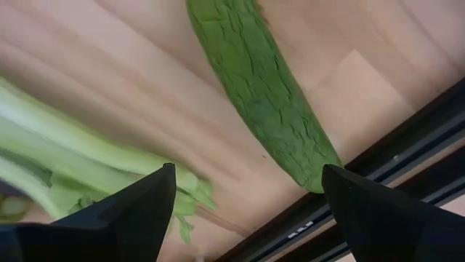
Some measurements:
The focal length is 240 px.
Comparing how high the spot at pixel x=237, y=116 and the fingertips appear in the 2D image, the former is higher.
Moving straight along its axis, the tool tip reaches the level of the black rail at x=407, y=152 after 0.05m.
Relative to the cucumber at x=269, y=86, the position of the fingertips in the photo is lower.
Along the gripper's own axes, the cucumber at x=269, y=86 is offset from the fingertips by 0.01m right, 0.04m up and 0.03m forward.
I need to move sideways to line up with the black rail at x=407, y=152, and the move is 0.11m right.
